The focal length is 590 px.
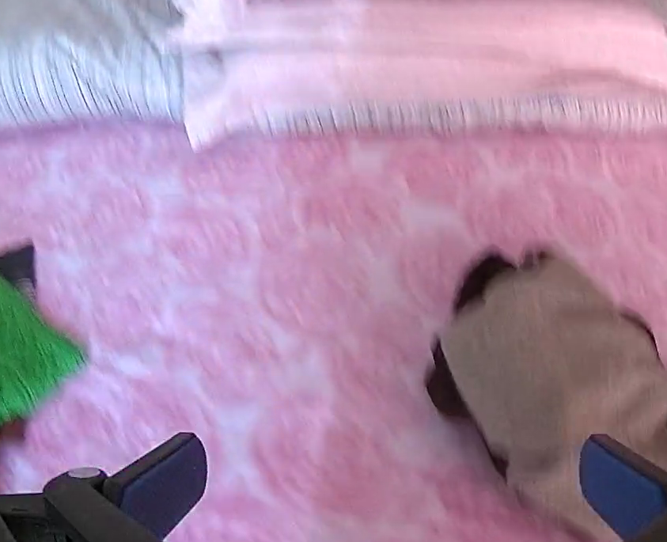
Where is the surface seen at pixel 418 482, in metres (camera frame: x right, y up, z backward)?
(0.069, -0.177, -0.469)

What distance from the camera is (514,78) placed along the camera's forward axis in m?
0.746

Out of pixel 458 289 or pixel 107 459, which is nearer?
pixel 107 459

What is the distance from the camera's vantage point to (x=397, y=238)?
0.653 m

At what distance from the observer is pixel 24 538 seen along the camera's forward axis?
8.2 centimetres

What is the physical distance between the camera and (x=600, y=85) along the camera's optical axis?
0.760 m

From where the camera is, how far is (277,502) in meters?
0.445

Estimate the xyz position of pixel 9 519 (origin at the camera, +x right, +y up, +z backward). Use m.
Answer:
(-0.056, -0.040, -0.082)

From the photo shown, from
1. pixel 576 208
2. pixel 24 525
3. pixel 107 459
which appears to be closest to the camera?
pixel 24 525

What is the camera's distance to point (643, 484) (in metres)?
0.096

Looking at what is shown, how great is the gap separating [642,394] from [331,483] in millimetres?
288

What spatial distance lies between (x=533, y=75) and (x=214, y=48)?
42.8 centimetres

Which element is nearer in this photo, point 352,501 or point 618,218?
point 352,501

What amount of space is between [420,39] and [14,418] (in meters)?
0.645

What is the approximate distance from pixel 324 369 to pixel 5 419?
0.995 ft

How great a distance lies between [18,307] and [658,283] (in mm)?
736

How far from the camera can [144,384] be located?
0.502 metres

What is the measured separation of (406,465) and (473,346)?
0.399ft

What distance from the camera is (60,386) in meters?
0.496

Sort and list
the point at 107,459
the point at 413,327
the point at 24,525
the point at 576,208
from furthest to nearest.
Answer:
the point at 576,208 → the point at 413,327 → the point at 107,459 → the point at 24,525

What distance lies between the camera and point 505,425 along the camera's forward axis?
0.458m

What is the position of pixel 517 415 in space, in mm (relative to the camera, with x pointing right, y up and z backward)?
(152, -120, -463)

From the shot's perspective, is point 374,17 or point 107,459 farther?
point 374,17
